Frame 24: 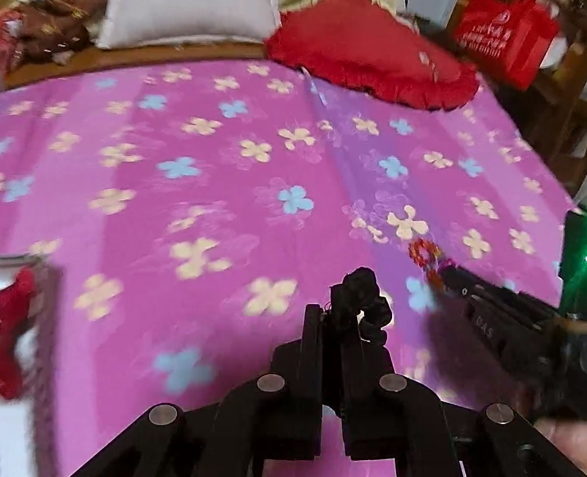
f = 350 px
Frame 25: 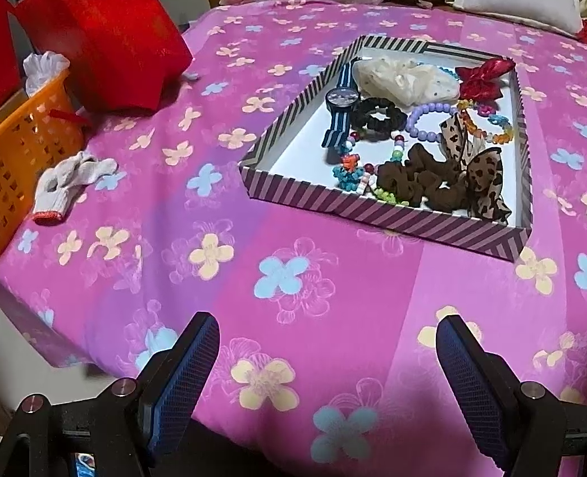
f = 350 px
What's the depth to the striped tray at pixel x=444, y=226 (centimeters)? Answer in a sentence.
It's 22.1 centimeters away.

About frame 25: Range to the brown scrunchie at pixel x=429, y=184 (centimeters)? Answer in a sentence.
It's about 25.1 centimeters away.

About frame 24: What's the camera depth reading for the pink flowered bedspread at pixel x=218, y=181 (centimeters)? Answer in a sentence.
The pink flowered bedspread at pixel x=218, y=181 sits about 35.3 centimeters away.

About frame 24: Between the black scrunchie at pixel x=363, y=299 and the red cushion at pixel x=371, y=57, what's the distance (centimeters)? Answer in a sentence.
I'd say 54.2 centimeters.

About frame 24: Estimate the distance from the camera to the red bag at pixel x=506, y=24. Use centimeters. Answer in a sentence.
It's roughly 80.2 centimeters from the lens.

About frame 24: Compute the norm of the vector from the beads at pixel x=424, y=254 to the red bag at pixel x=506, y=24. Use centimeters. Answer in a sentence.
I get 100.5 centimeters.

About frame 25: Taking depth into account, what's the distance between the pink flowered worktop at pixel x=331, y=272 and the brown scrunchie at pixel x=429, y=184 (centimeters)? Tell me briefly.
Roughly 10.3 centimeters.

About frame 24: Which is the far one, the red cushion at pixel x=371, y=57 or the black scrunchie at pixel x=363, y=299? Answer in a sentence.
The farther one is the red cushion.

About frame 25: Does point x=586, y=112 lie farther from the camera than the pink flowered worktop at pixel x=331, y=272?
Yes.

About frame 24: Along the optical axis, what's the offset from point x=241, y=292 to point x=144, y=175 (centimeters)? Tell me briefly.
Just about 6.2 centimeters.

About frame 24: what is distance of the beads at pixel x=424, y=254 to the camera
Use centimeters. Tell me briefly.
Roughly 33.8 centimeters.

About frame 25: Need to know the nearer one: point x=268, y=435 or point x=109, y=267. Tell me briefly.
Should be point x=268, y=435.

